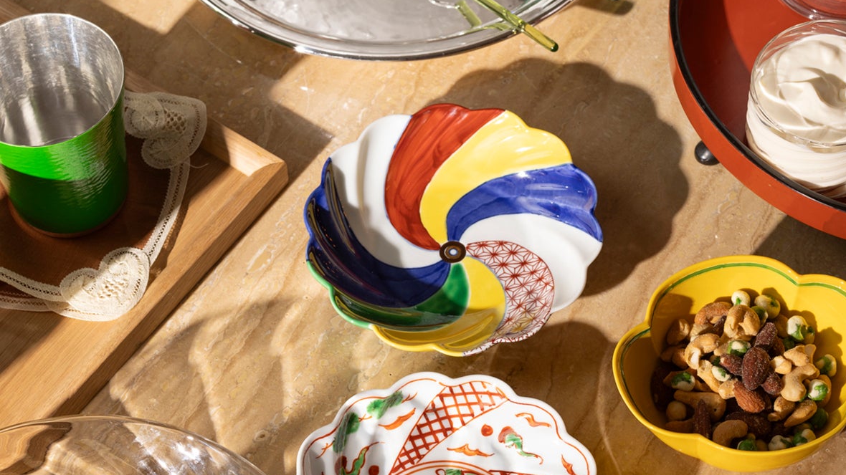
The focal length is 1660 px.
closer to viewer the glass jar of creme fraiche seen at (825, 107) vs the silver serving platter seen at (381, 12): The glass jar of creme fraiche.
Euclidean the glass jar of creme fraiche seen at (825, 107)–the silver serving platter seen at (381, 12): 28.3 centimeters.
